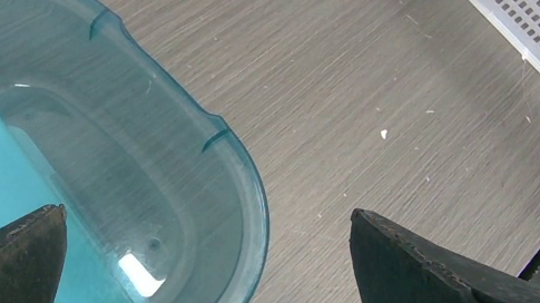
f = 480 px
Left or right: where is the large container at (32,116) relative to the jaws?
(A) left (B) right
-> (A)
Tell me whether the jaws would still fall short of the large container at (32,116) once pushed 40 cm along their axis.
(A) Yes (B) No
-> (B)
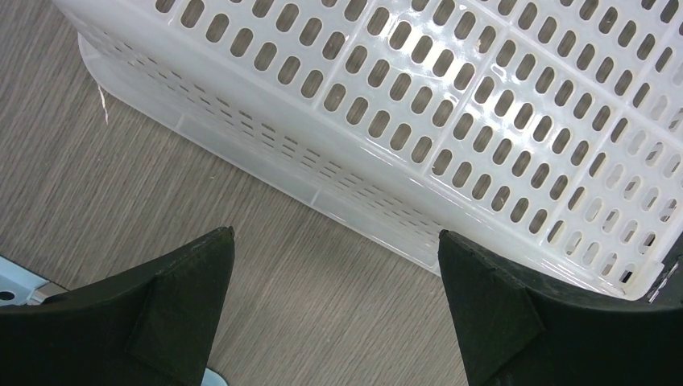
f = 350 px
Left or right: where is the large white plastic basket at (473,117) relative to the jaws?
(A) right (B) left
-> (A)
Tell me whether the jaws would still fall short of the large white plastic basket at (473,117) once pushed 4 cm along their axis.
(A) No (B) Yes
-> (A)
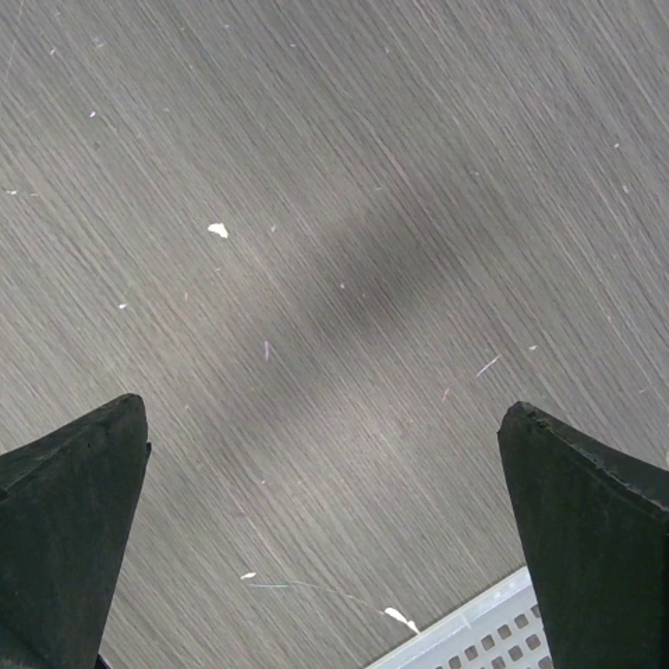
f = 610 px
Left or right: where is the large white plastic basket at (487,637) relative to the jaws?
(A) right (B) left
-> (A)
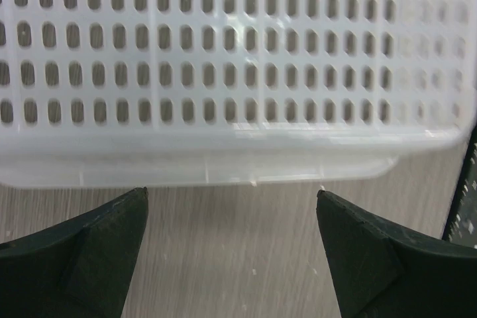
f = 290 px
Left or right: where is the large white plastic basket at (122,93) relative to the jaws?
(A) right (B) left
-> (B)
